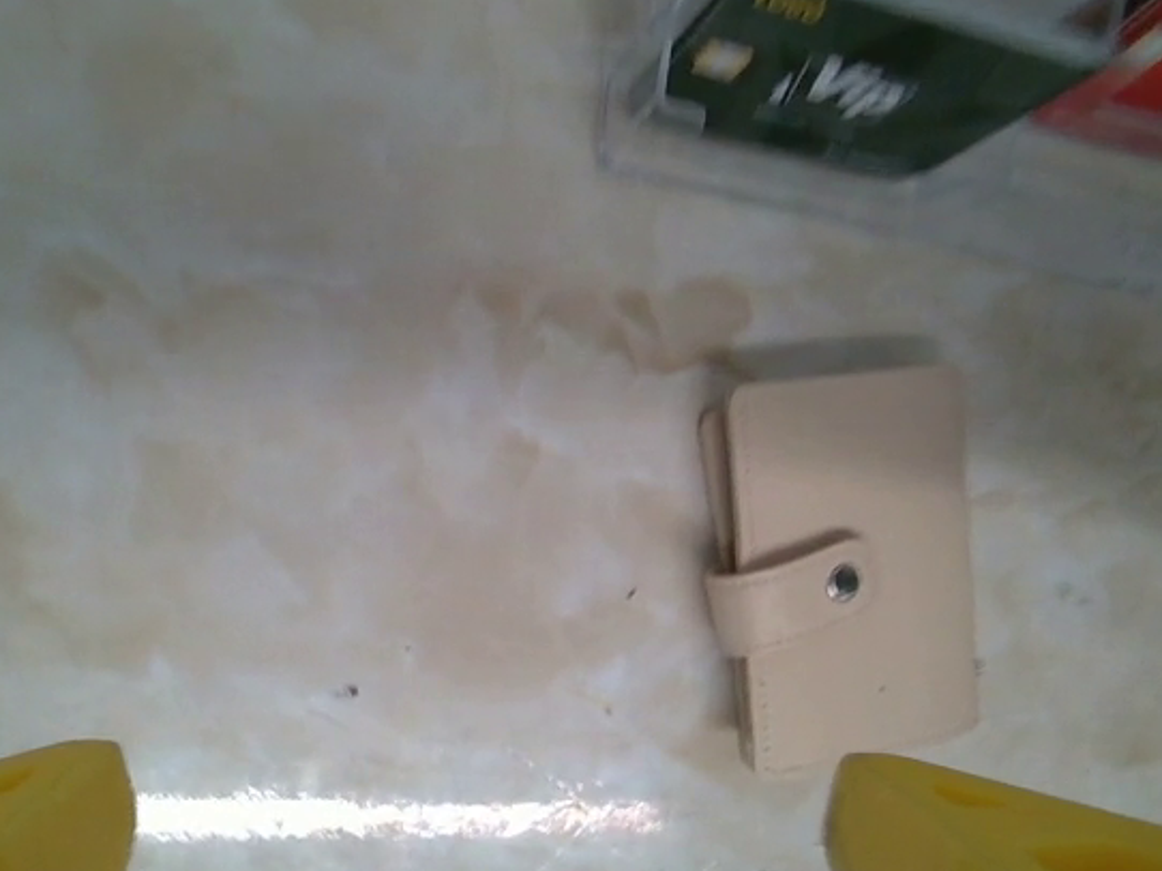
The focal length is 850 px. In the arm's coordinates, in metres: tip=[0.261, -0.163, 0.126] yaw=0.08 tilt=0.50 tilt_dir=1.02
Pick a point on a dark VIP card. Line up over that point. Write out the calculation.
Dark VIP card: at (796, 65)
Going straight down, the gripper lands at: (331, 598)
Gap right in the image ≈ 0.097 m
Gap up in the image ≈ 0.122 m
Image right, in the arm's axes = (cos(yaw), sin(yaw)) = (cos(0.08), sin(0.08)) = (0.997, 0.080)
Image up, in the arm's axes = (-sin(yaw), cos(yaw)) = (-0.080, 0.997)
Move = gap right × image right + gap up × image up = 0.097 × (0.997, 0.080) + 0.122 × (-0.080, 0.997) = (0.087, 0.129) m
Target = tip + move = (0.261, -0.163) + (0.087, 0.129) = (0.348, -0.034) m
Distance to move = √(0.087² + 0.129²) = 0.156 m
Lined up before moving (within 0.02 m)? 0.156 ≥ 0.02, so no
